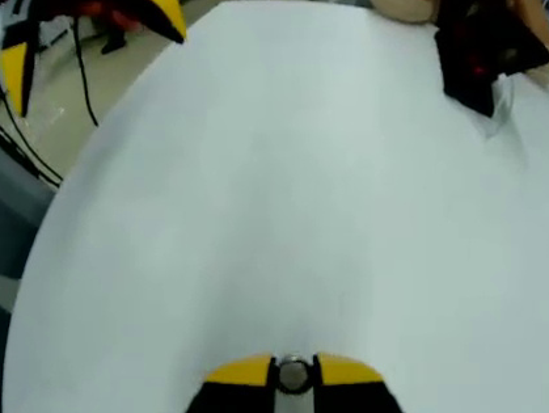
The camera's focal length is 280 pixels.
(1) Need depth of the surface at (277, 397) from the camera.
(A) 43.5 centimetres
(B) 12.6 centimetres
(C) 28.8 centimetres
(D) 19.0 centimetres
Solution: B
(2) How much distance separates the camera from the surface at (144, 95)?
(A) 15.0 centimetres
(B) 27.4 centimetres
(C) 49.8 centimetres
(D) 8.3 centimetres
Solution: B
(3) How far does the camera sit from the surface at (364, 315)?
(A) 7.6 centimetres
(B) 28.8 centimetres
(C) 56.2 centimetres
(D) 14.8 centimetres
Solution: D
